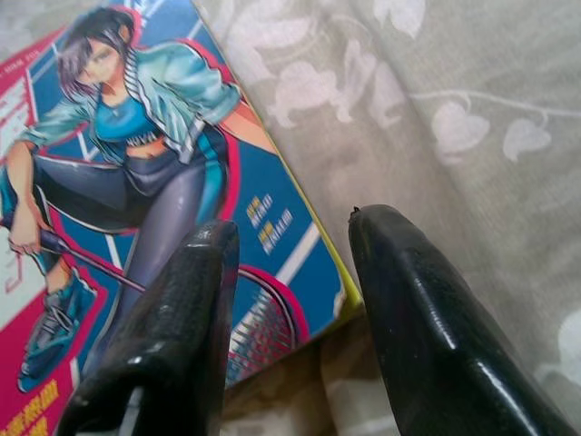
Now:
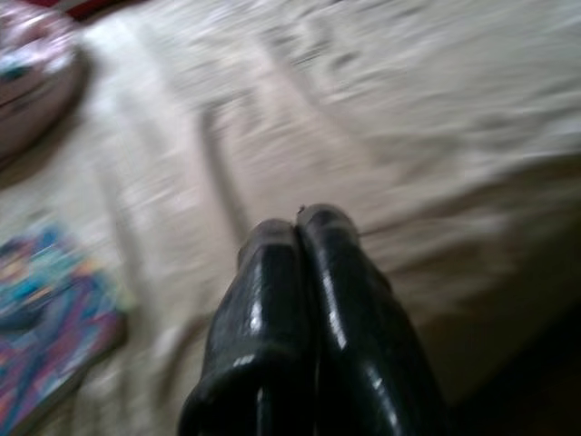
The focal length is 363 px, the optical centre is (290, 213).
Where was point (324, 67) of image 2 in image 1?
out of view
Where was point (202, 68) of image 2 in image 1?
out of view
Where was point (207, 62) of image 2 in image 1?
out of view
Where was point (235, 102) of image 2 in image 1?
out of view
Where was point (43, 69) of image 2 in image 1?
out of view
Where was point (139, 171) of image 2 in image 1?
out of view
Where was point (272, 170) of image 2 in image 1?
out of view
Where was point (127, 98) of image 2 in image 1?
out of view
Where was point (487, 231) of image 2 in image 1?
out of view
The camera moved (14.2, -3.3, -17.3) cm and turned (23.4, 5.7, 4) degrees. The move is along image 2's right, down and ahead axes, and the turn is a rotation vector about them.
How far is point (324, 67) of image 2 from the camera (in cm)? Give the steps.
Same point in image 1: out of view, so can't triangulate
Depth ≈ 48.5 cm
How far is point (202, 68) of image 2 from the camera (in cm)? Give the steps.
Same point in image 1: out of view, so can't triangulate
Depth ≈ 56.4 cm
